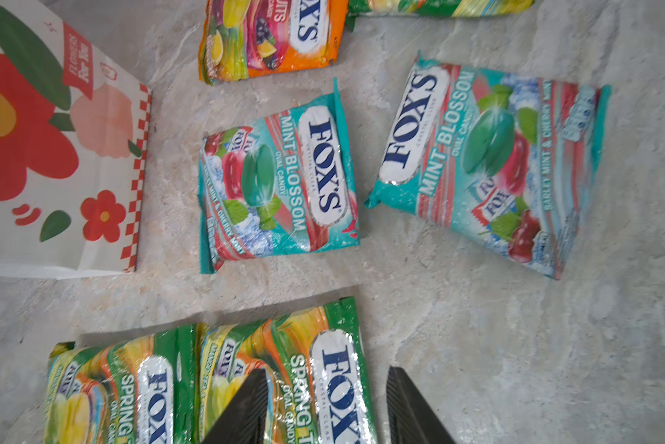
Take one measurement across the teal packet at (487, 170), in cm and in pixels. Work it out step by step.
True span ≈ 12.0 cm
Edge pixels: (466, 234), (520, 75)
Span in the image = √((520 - 466)² + (234 - 75)²) = 168 px
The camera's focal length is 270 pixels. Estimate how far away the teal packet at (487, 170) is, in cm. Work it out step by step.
Distance from the camera = focal length × true span / span in the image = 270 × 12.0 / 168 = 19.3 cm
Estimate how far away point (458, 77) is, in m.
0.208
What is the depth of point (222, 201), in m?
0.234
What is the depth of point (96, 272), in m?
0.258
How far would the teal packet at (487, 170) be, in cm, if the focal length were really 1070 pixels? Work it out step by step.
Distance from the camera = focal length × true span / span in the image = 1070 × 12.0 / 168 = 76.4 cm
